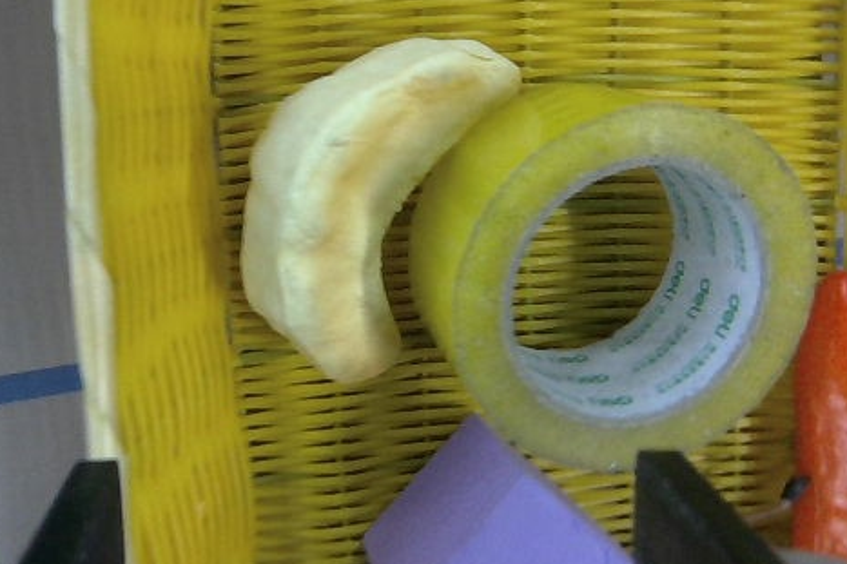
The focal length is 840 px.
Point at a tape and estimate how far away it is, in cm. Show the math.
Pixel: (666, 383)
Edges: (413, 235), (803, 326)
Size in pixels = sqrt((803 - 413)**2 + (326 - 235)**2) = 400 px
Physical size ~ 11.9 cm
Distance from the camera = focal length * physical size / size in pixels = 840 * 11.9 / 400 = 25.0 cm
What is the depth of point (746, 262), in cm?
25.6
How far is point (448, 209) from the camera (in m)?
0.252
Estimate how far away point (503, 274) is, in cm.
23.4
